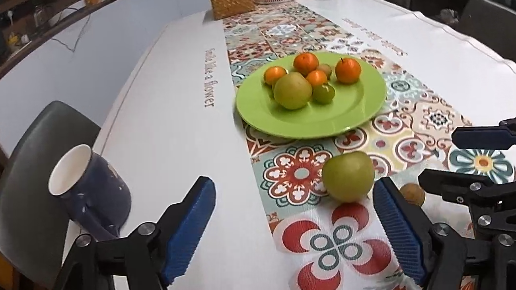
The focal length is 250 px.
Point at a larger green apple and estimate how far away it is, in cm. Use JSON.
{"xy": [292, 91], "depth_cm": 31.1}
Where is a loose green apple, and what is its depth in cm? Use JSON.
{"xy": [349, 176], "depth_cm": 19.9}
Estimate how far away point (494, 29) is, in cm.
42.9
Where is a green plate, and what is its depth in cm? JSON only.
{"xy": [335, 120], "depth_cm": 29.5}
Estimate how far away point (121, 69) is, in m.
1.26
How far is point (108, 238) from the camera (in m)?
0.17
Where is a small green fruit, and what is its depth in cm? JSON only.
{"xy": [323, 93], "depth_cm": 32.8}
